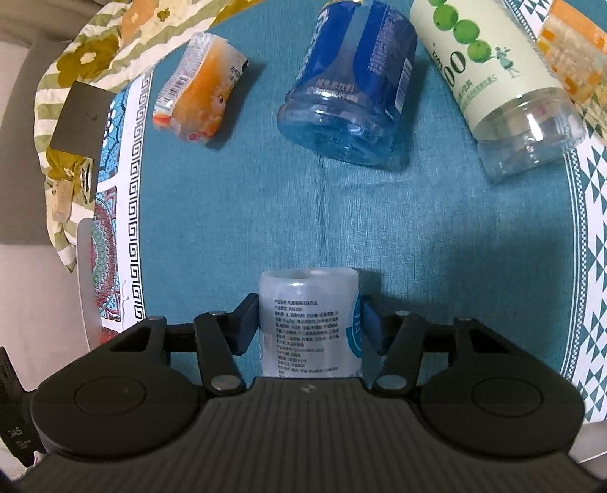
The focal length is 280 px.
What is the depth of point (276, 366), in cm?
11.9
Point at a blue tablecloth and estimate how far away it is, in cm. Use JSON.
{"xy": [266, 212], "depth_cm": 20.8}
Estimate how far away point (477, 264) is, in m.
0.145
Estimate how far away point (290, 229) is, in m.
0.199
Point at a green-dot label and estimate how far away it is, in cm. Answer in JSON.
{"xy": [501, 83], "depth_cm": 8.9}
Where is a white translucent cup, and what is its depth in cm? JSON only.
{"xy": [309, 322], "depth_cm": 11.5}
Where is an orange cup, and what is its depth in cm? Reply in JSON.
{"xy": [199, 89], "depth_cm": 18.4}
